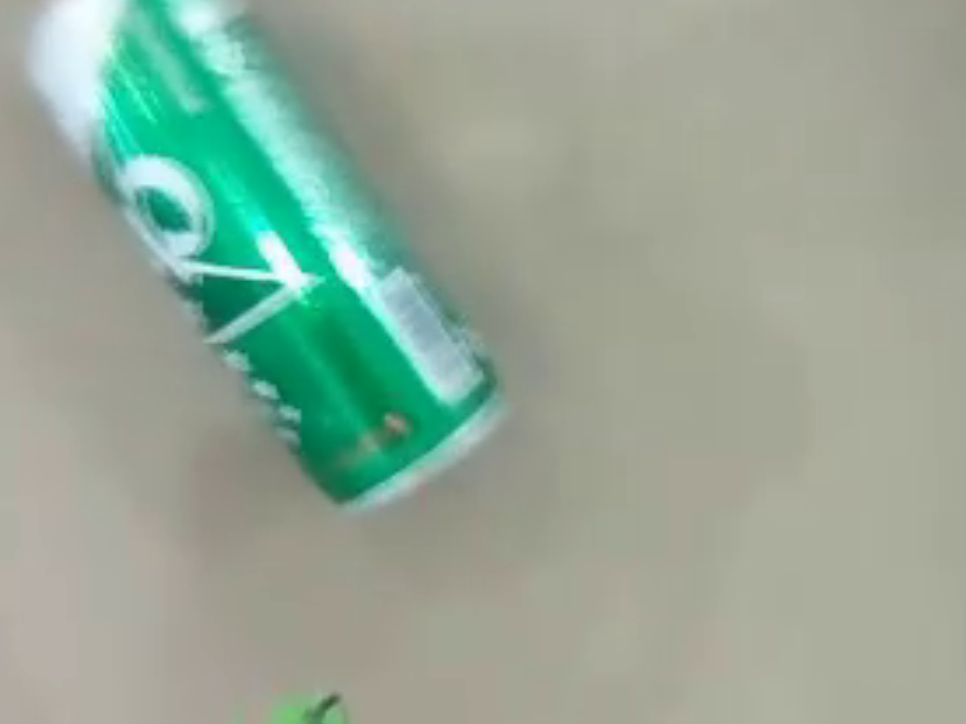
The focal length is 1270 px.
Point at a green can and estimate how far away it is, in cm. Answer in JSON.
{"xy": [159, 78], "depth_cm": 25.3}
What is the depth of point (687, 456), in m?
0.345
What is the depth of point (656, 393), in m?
0.341
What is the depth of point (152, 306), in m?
0.307
